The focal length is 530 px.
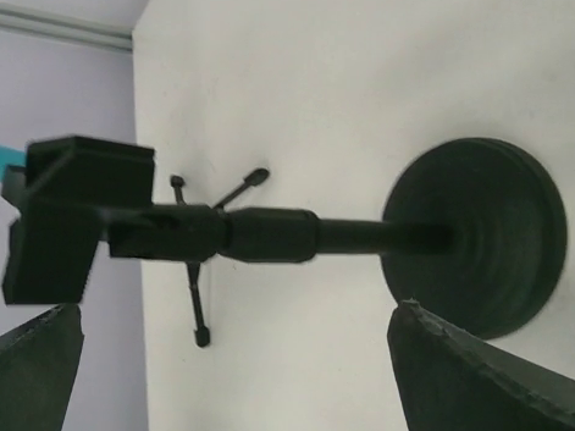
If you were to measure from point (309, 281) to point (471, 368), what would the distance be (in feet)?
1.056

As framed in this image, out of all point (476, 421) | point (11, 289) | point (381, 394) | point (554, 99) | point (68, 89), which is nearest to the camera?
point (476, 421)

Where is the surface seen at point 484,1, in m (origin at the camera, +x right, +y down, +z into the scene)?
(0.106, -0.115, 0.303)

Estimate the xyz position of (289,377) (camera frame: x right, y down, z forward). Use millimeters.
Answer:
(1, 135, 433)

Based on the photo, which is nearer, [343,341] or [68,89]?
[343,341]

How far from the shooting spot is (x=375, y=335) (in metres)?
0.354

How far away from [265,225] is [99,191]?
8.1cm

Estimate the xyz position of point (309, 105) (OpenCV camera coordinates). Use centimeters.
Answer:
(1.6, -8.8, 43.4)

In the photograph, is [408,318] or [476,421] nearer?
[476,421]

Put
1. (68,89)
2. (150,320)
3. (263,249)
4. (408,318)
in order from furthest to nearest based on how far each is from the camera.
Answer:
(68,89) → (150,320) → (263,249) → (408,318)

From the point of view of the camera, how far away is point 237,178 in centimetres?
52.8

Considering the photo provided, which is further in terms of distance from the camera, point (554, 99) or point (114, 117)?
point (114, 117)

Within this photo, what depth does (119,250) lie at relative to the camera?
18.6cm

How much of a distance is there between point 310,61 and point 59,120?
0.542 metres

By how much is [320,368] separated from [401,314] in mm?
275

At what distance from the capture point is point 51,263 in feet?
0.555

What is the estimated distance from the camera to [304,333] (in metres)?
0.419

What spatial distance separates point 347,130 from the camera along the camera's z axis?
0.392m

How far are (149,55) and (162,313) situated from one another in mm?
381

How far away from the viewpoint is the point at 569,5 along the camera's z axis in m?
0.263

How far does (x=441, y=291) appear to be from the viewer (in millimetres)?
296

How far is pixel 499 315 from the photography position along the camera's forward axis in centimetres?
27.0

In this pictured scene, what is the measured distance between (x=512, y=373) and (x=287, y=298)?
0.352 metres
